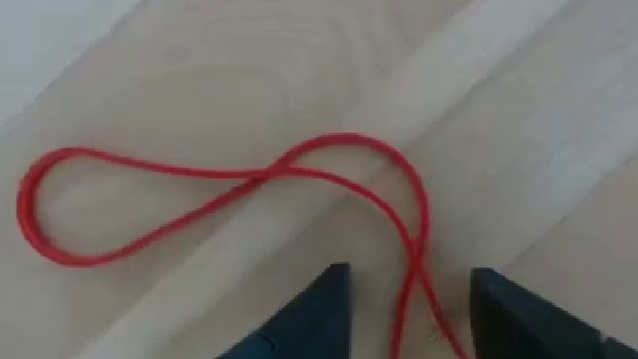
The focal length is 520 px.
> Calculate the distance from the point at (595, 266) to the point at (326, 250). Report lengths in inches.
About 2 inches.
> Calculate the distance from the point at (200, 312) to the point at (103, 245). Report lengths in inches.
About 1 inch.
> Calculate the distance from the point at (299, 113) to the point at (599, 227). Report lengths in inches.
About 2 inches.
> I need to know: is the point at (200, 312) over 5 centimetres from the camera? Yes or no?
Yes.
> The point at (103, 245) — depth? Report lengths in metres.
About 0.10 metres.
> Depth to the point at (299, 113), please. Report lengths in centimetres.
About 10 centimetres.
